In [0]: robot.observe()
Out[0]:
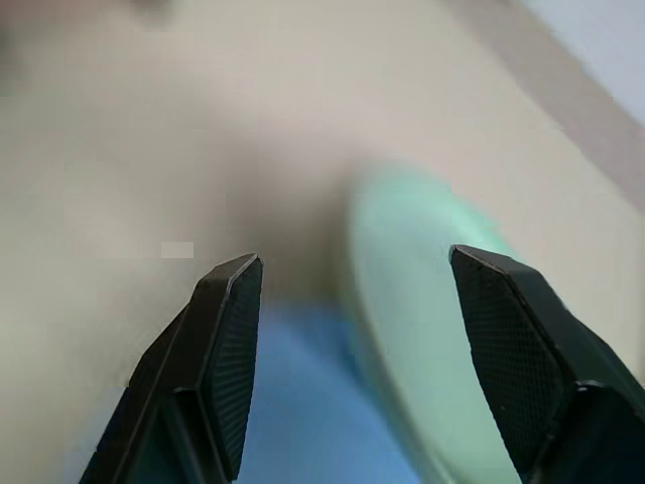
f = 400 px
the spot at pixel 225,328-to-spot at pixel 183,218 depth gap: 10.9 cm
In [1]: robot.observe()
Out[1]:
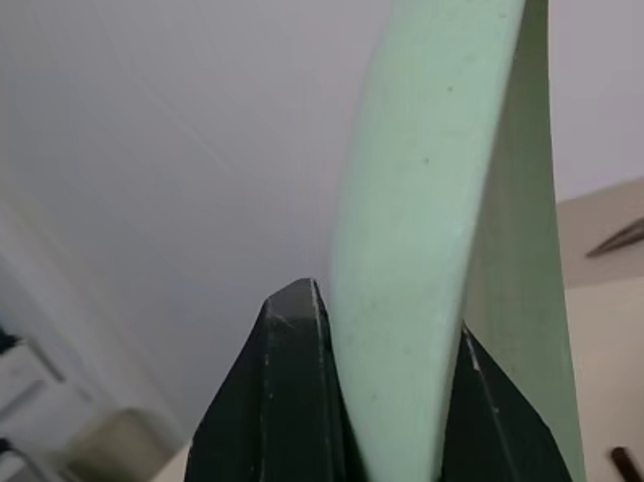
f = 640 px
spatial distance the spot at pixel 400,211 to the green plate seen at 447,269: 0.9 cm
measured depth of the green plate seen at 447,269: 6.0 cm
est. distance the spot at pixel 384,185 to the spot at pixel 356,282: 1.1 cm
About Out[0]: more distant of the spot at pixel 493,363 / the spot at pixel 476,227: The spot at pixel 476,227
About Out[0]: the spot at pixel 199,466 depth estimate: 6.4 cm
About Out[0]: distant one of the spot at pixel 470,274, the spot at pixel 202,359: The spot at pixel 470,274
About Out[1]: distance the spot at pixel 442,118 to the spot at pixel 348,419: 3.2 cm
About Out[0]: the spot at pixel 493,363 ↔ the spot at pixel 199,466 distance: 5.8 cm
